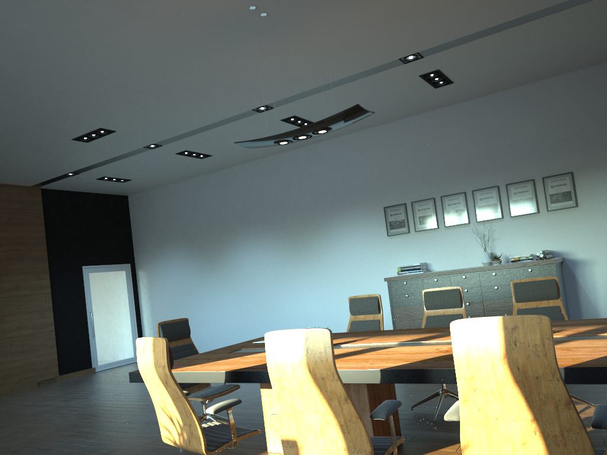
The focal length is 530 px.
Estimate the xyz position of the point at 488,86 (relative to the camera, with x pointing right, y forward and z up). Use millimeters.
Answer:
(2576, 7302, 2303)

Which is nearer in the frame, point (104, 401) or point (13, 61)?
point (13, 61)

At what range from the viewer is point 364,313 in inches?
216

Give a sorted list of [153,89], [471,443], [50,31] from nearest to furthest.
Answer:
[471,443], [50,31], [153,89]

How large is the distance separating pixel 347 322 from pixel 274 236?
6.94ft

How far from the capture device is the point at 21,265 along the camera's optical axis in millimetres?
9520

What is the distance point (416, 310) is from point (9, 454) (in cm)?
526

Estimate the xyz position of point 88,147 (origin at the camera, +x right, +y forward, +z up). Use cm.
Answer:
(-323, 787, 157)

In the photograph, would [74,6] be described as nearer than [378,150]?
Yes

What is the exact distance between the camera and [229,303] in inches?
409

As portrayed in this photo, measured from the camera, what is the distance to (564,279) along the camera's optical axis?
23.7 feet

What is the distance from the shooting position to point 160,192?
1134 centimetres

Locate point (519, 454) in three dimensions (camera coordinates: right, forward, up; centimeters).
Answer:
(91, 221, -85)

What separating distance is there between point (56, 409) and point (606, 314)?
752cm

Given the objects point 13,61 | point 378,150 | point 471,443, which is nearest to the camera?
point 471,443

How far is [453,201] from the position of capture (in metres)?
7.98

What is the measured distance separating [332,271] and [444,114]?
316cm

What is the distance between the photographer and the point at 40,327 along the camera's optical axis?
9.68m

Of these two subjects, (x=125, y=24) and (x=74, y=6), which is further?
(x=125, y=24)

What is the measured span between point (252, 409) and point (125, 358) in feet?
21.0

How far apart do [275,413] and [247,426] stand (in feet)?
7.90

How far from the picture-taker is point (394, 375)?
2.98 metres

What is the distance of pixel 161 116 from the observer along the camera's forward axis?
691cm
